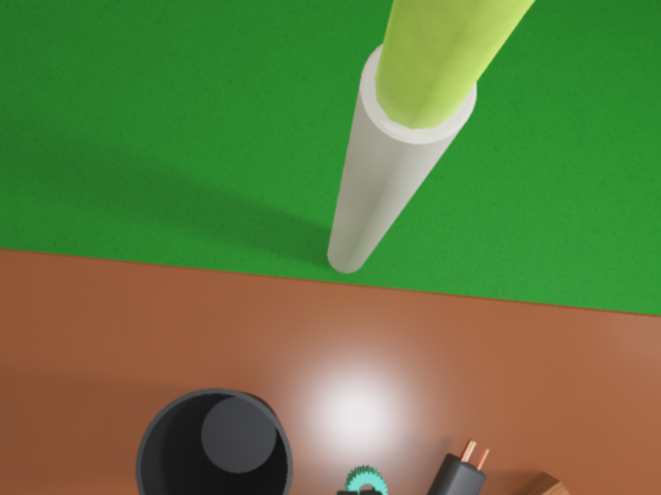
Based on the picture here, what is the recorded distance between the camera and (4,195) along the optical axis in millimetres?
1333

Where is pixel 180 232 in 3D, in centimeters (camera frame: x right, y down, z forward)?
(-35.7, -3.4, 133.4)

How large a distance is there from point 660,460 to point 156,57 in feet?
4.381

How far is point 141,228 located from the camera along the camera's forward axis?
1.332 meters

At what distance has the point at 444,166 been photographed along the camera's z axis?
4.528 feet

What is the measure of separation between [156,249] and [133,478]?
965 mm

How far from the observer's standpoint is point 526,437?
0.427 metres

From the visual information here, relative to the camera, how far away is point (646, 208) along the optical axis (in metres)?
1.381

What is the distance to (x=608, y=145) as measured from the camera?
1402mm

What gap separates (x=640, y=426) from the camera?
0.432m

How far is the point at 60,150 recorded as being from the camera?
135.5cm

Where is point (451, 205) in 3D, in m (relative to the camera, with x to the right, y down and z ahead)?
(0.284, -0.098, 1.366)

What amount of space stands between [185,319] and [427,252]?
3.204ft
